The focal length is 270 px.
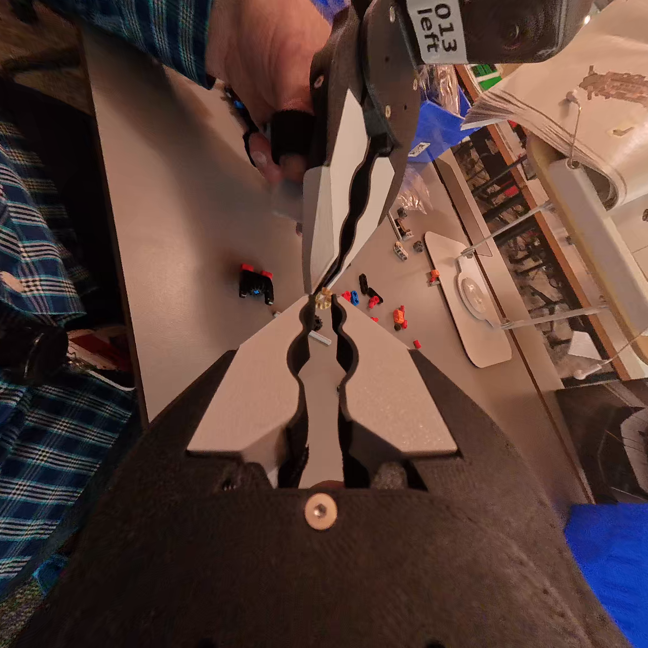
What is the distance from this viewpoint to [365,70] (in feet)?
0.45

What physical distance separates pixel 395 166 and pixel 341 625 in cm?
21.2

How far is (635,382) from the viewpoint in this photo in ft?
1.53

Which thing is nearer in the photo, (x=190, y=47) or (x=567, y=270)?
(x=190, y=47)

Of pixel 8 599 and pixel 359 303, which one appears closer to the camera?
pixel 359 303

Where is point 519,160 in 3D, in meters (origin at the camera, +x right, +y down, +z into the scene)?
(0.982, -0.822, 1.367)

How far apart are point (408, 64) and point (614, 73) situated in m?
0.34

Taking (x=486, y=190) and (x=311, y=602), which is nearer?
(x=311, y=602)

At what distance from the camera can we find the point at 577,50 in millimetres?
335

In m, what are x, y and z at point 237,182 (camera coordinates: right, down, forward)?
(-0.076, -0.125, 0.240)

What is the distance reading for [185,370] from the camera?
163mm

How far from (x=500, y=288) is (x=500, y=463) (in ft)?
2.04

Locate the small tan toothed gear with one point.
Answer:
(322, 300)

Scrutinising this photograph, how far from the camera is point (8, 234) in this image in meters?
0.13

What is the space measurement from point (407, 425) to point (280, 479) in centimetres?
13.5

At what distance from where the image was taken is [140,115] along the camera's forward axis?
0.20m

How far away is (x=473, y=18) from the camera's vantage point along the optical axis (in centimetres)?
13.1

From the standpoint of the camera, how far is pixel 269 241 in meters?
0.24
